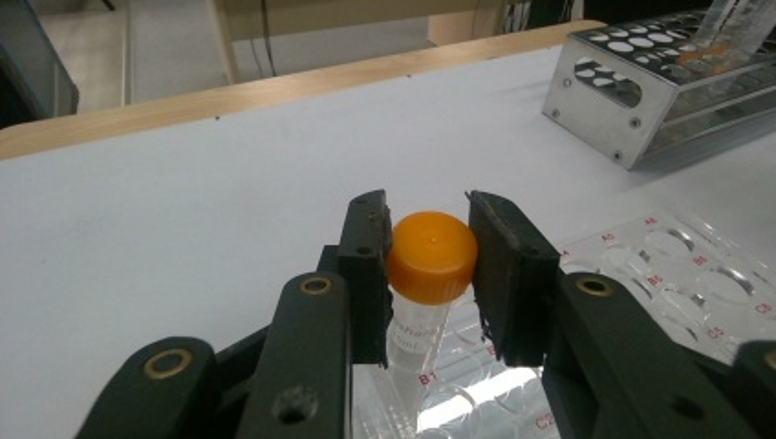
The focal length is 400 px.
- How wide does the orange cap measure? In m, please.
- 0.020 m
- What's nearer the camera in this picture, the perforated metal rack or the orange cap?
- the orange cap
